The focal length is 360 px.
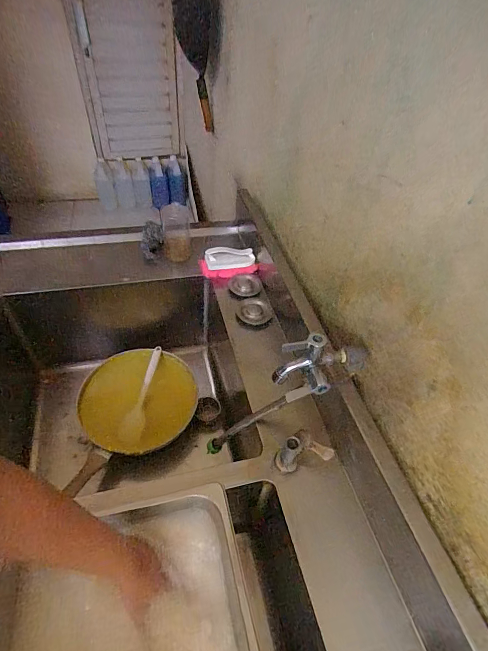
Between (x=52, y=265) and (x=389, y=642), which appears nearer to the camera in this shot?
(x=389, y=642)

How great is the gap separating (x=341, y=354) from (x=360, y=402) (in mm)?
94

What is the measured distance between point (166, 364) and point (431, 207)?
780mm

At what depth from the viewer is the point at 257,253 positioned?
95.1cm

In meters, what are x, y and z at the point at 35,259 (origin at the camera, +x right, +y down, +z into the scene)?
(-0.567, -0.180, 0.979)

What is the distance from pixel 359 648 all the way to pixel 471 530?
263 mm

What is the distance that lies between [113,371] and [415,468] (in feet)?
2.648

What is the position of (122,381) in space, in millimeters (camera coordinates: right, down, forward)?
(-345, 159, 1017)

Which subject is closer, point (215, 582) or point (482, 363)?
point (482, 363)

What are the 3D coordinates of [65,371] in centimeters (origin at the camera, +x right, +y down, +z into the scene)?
(-52.5, 13.4, 105.5)

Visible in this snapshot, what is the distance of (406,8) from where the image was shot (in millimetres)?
449

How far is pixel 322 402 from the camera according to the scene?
62.3 centimetres

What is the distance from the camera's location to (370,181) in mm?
535

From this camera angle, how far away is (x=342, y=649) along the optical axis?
528mm

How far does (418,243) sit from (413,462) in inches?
12.04

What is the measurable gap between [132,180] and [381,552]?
245.5 centimetres

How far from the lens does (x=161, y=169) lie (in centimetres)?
255.2

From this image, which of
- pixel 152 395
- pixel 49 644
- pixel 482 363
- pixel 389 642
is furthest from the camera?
pixel 152 395

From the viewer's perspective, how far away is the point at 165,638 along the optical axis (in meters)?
0.508

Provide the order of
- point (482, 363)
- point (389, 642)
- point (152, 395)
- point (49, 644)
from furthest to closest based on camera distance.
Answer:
point (152, 395), point (389, 642), point (49, 644), point (482, 363)

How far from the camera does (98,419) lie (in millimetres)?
968

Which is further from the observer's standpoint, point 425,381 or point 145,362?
point 145,362

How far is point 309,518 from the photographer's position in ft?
2.044
